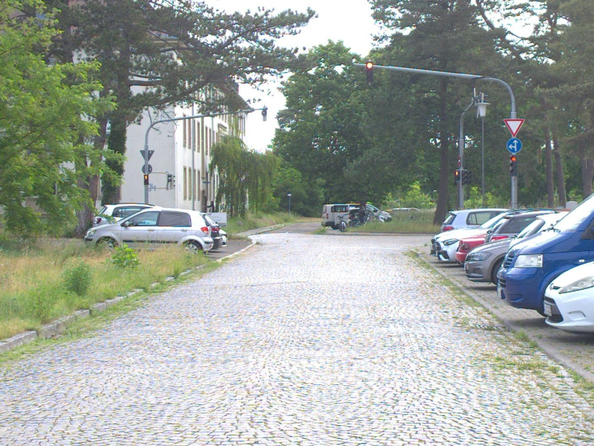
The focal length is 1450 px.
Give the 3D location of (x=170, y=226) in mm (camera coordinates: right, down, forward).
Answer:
(-3698, 109, 42520)

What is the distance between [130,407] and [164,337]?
252 inches

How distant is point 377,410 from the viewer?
35.6 feet

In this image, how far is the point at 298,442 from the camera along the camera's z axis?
30.5 feet

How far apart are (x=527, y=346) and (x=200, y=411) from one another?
7161mm

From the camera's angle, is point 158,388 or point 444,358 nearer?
point 158,388

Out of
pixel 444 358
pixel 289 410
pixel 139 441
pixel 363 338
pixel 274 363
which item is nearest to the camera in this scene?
pixel 139 441

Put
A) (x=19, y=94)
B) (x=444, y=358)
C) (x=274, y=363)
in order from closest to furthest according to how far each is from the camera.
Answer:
(x=274, y=363) → (x=444, y=358) → (x=19, y=94)

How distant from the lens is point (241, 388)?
1222cm

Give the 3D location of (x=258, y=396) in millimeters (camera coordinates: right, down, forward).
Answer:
(-308, 1376, 11643)

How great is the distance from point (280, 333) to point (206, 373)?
430cm

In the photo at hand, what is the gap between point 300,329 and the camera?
18423mm

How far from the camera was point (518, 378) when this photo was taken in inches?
533

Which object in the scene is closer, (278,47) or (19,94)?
(19,94)

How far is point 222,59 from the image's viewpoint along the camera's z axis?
59235mm

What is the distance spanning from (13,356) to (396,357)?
4246 mm

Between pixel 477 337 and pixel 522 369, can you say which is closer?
pixel 522 369

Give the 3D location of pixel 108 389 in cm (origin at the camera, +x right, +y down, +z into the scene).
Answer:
(-160, 141, 1240)

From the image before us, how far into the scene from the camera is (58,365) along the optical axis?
48.6ft

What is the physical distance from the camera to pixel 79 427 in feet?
33.9

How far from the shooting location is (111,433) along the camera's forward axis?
390 inches

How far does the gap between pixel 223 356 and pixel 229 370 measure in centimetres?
137

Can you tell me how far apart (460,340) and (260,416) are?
7.09m
